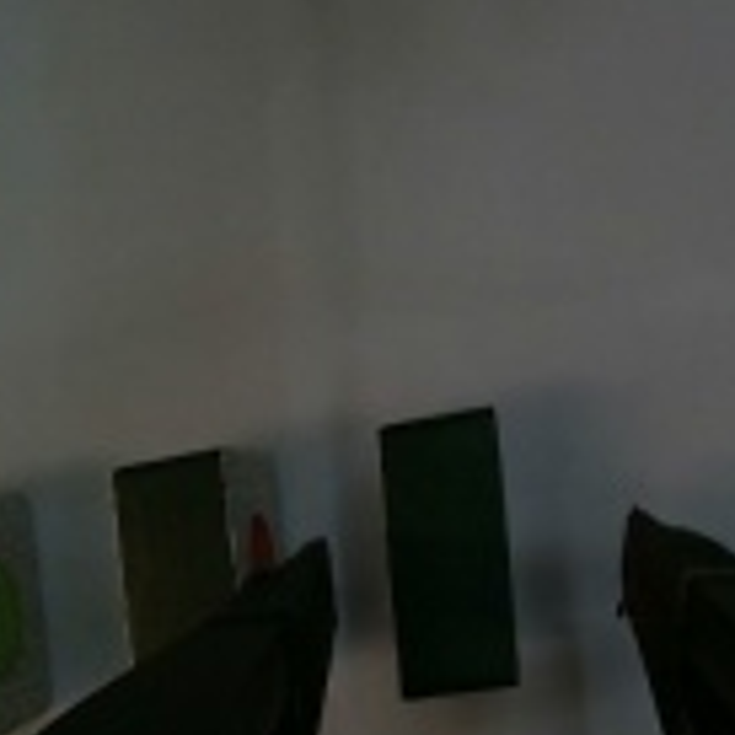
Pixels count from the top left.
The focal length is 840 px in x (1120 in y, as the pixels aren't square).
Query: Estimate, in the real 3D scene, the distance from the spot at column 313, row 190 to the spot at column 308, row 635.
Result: 8.6 cm
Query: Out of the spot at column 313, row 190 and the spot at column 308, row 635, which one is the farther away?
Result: the spot at column 313, row 190
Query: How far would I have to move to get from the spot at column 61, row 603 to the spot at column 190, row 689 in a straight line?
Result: 10.7 cm
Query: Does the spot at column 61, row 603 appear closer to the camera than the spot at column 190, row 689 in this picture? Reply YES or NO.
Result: NO
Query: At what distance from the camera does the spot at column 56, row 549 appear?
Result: 19.0 cm
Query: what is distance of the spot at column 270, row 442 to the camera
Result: 18.6 cm
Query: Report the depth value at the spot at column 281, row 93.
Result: 19.1 cm
